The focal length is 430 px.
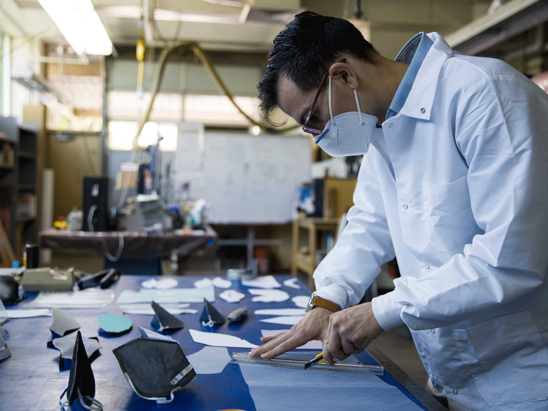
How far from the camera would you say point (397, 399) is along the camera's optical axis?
2.41ft

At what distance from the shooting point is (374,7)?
565 cm

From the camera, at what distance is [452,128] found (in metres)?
0.85

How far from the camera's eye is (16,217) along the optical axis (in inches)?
213

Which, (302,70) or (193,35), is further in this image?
(193,35)

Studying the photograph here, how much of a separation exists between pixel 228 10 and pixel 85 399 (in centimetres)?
529

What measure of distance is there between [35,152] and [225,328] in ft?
19.8

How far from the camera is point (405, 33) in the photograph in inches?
237

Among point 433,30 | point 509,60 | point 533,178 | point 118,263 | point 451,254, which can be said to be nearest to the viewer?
point 533,178

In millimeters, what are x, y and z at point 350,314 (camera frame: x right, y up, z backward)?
(153, -218, -854)

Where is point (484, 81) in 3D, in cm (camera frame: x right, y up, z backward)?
(38, 23, -78)

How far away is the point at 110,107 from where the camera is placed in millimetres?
6779

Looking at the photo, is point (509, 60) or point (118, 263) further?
point (509, 60)

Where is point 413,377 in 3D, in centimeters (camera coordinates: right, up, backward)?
(84, -104, -259)

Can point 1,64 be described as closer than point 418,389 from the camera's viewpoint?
No

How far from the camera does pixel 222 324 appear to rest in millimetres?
1128

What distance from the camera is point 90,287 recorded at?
1.52 meters

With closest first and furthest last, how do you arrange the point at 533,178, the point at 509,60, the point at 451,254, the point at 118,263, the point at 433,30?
the point at 533,178, the point at 451,254, the point at 118,263, the point at 509,60, the point at 433,30

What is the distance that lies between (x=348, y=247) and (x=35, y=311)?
90 centimetres

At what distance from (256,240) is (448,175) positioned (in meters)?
5.50

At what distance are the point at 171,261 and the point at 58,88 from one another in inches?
144

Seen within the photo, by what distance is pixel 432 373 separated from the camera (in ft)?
3.51

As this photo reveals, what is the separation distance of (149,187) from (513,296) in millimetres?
3471
